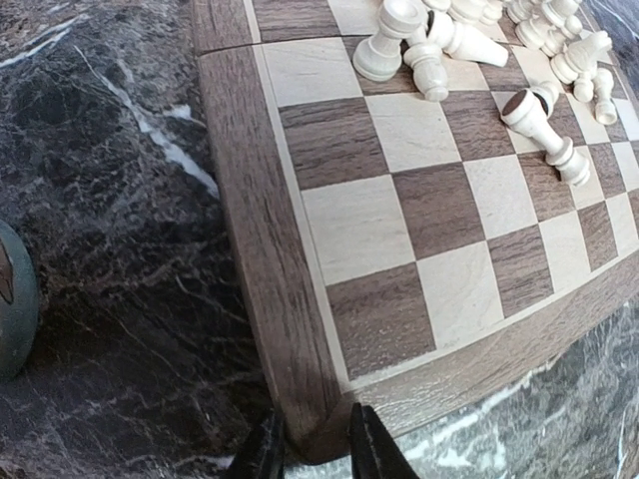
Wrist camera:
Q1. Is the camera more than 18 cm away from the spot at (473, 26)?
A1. Nope.

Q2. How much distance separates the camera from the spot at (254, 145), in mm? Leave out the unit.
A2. 101

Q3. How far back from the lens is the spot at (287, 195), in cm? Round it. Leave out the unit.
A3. 10

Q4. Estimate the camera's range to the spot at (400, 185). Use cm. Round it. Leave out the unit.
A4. 11

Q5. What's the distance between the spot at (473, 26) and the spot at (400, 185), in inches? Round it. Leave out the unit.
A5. 4

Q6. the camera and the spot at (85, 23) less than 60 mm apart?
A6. Nope.

